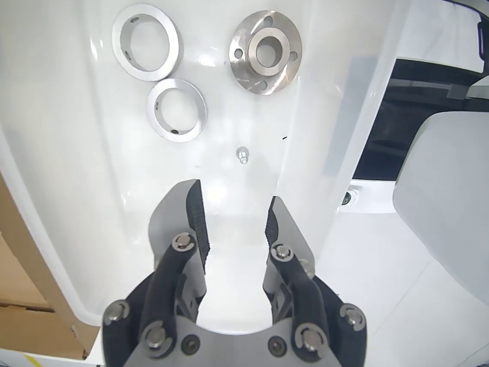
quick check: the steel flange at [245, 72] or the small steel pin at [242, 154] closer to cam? The steel flange is nearer.
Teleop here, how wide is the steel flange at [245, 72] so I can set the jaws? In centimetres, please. The steel flange at [245, 72]: about 5.7 centimetres.
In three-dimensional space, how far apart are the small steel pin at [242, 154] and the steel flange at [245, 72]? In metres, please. Estimated: 0.070 metres.
